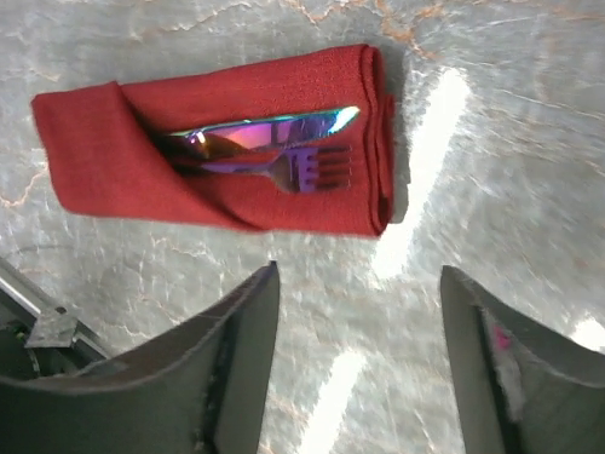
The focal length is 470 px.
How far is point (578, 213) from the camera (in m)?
0.204
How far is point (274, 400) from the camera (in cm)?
30.9
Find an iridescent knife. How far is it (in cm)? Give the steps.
Location: (229, 138)
Edges: (261, 120), (265, 150)
Size in pixels = sqrt((265 - 261)^2 + (150 - 120)^2) = 30 px
Real size ≈ 1.6 cm
Distance = focal length * real size / size in pixels = 470 * 1.6 / 30 = 25.1 cm
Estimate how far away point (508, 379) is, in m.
0.080
